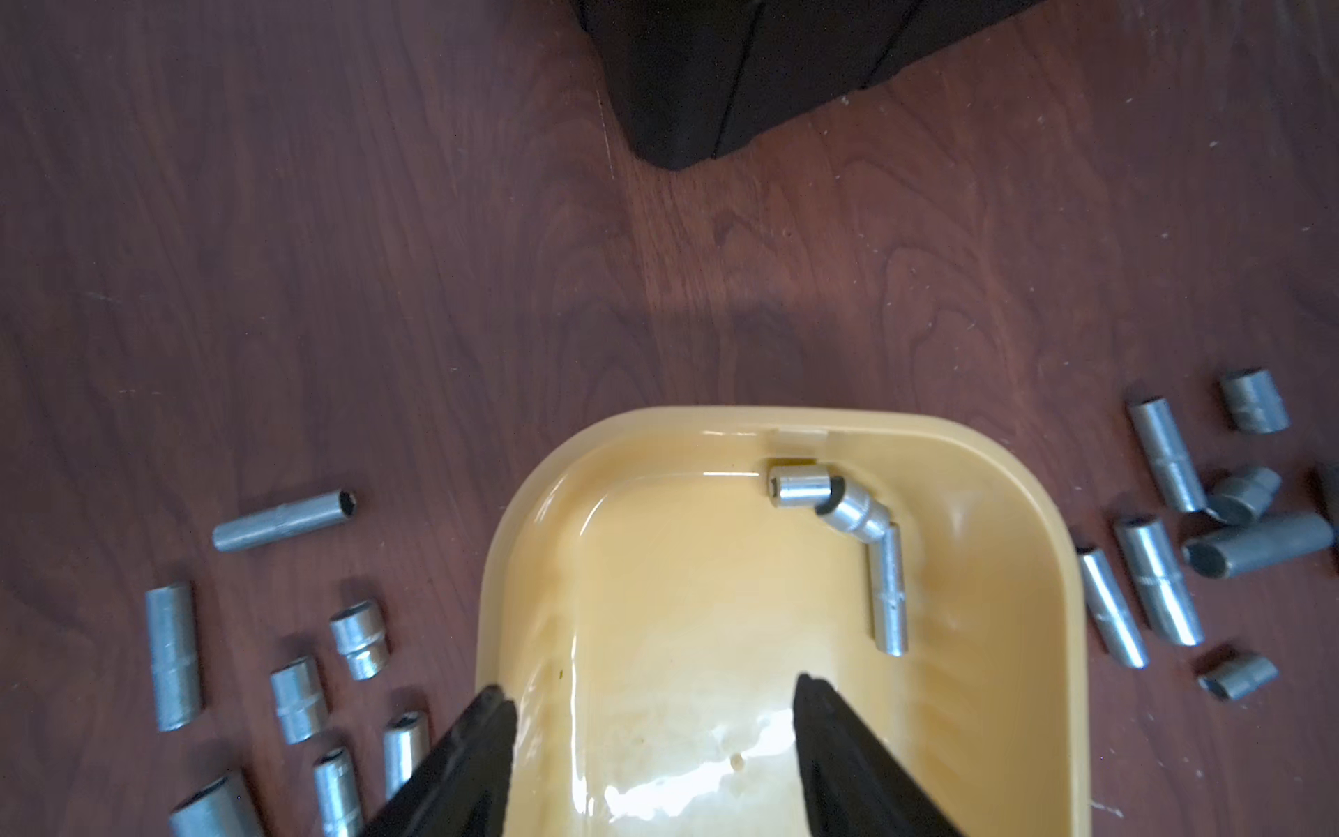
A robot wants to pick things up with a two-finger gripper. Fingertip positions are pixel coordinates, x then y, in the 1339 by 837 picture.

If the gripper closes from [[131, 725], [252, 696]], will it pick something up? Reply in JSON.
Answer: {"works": true}

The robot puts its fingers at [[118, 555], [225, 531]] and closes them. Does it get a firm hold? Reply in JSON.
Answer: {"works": false, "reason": "misses"}

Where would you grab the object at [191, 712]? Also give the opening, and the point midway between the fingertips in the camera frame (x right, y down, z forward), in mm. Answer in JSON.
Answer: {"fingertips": [[139, 657], [231, 642]], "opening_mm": 34, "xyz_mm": [-182, 80, 178]}

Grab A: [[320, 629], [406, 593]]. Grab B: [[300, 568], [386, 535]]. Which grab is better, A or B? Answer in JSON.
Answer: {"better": "A", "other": "misses"}

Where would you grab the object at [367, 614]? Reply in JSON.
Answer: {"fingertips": [[356, 583], [381, 688]]}

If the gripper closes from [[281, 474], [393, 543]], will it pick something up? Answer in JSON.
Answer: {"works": false, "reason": "slips"}

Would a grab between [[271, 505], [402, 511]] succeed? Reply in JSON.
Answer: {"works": false, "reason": "finger_hits_object"}

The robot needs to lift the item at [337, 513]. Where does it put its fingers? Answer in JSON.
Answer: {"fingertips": [[282, 475], [301, 566]]}

